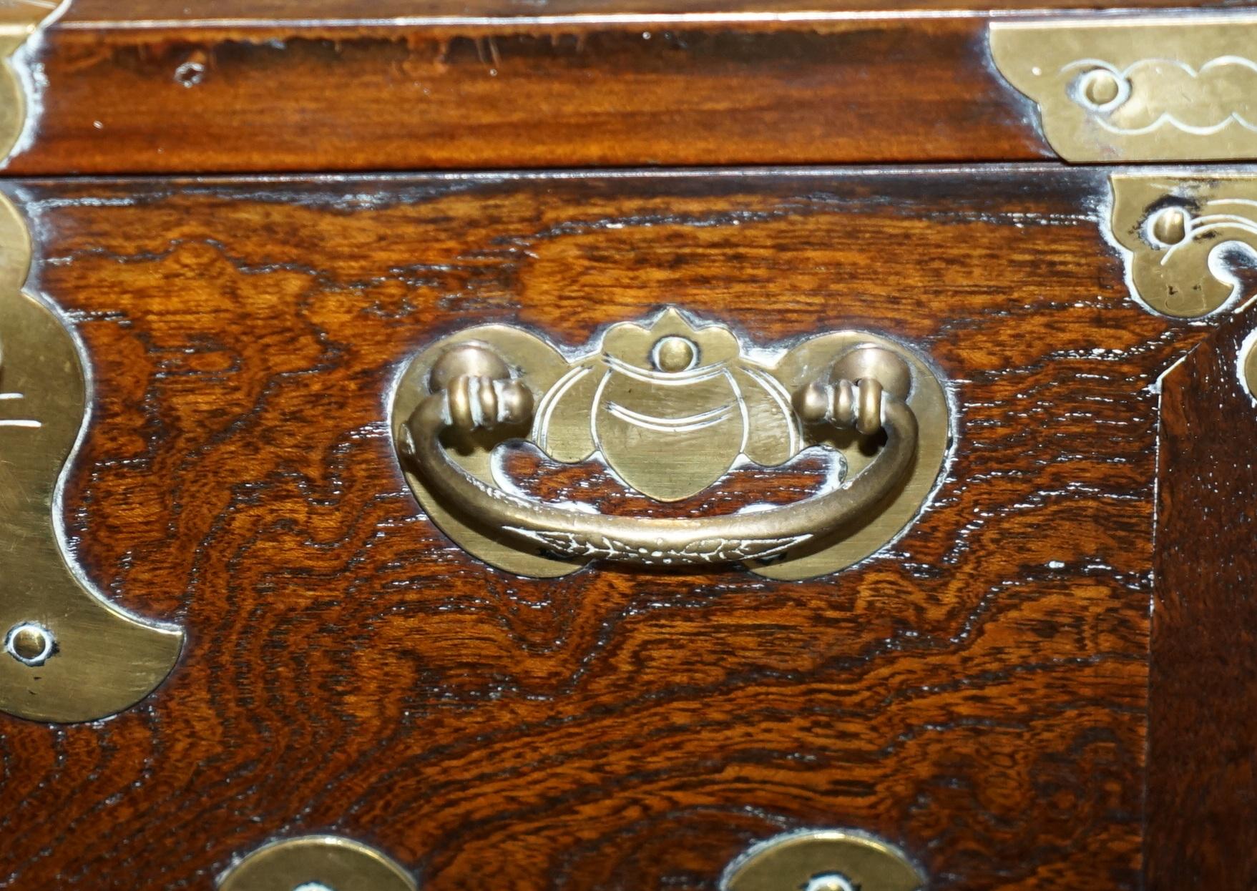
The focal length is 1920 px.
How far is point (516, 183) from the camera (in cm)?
36.2
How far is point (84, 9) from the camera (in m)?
0.353
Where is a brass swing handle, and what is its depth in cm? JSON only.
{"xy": [647, 538], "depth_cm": 36.7}
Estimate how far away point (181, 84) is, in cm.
35.3
